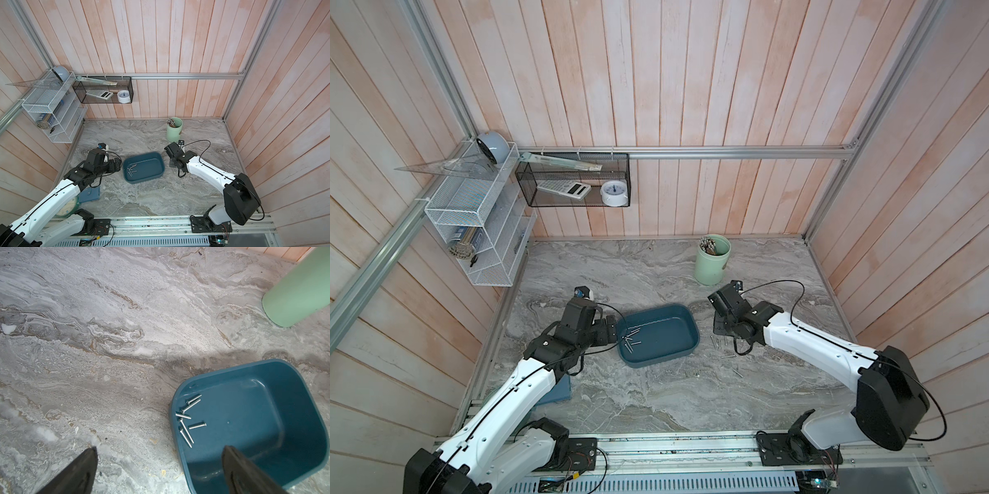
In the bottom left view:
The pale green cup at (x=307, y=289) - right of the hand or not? Yes
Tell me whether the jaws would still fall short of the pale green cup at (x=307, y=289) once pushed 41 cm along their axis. No
